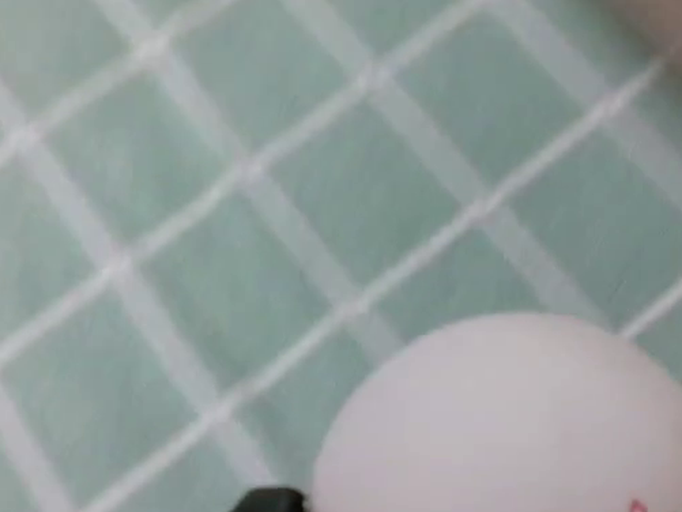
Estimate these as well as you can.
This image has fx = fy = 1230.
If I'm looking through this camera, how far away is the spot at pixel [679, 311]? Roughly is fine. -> Estimated at 25 centimetres.
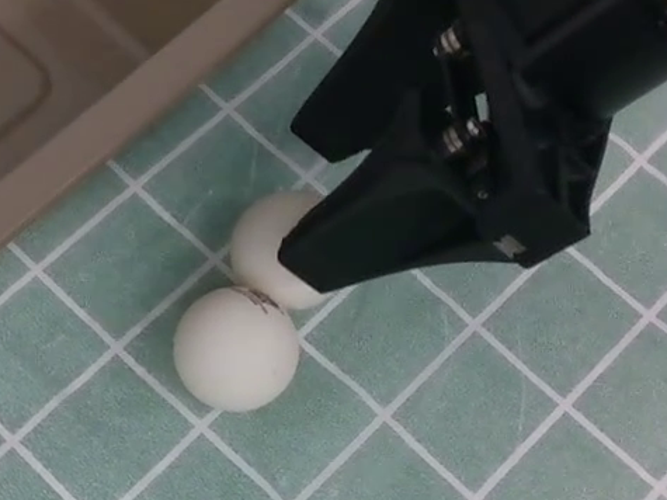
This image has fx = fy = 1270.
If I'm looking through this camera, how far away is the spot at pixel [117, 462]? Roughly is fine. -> Estimated at 39 centimetres.
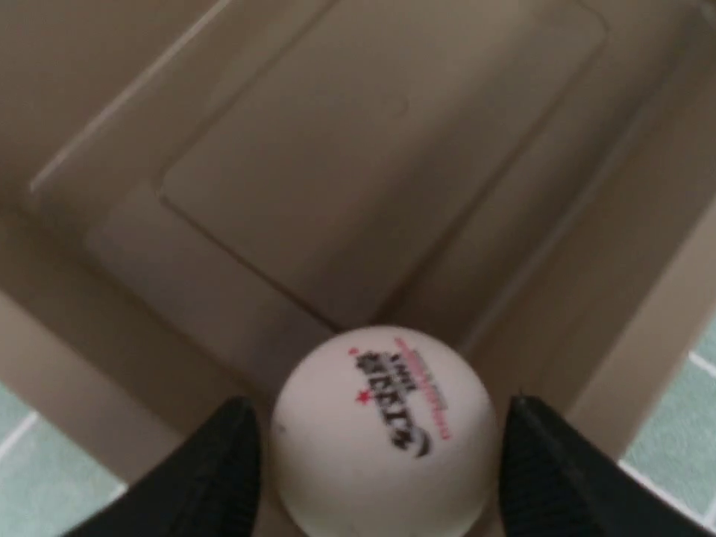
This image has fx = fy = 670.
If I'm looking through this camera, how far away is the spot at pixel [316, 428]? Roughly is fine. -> Estimated at 10 centimetres.
